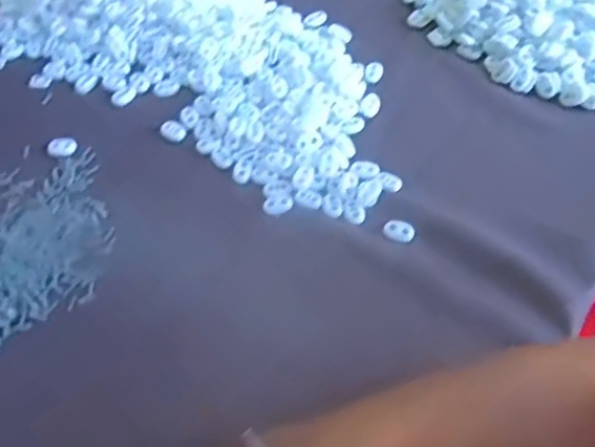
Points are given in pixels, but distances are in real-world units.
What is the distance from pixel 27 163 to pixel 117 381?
7.91 inches

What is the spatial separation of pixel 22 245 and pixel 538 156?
404 millimetres

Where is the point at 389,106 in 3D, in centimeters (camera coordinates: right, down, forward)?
(8.0, -10.0, 54.1)

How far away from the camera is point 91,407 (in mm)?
537

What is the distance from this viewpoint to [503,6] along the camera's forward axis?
563 mm

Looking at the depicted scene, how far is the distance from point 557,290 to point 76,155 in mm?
399

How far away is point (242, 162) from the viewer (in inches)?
20.38

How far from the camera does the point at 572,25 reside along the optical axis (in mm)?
540

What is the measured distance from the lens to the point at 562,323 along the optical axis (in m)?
0.411

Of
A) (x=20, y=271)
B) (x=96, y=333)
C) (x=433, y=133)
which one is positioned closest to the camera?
(x=20, y=271)

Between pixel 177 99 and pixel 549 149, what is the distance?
32.2 centimetres

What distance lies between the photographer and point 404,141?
51.8 centimetres

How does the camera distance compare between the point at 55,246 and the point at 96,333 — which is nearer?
the point at 55,246

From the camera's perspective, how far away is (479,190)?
484mm

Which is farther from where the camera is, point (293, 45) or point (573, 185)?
point (293, 45)

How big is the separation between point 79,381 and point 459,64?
43.2 centimetres

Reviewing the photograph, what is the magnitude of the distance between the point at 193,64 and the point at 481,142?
0.267 meters

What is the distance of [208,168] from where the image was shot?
52.1cm

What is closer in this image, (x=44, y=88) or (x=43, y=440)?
(x=43, y=440)

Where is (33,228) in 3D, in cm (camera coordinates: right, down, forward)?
(-19.9, 0.4, 49.2)

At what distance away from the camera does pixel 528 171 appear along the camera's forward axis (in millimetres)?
491

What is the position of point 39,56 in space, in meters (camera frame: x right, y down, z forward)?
(-0.245, -0.158, 0.627)

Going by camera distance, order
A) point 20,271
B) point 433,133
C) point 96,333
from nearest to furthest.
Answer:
point 20,271
point 433,133
point 96,333
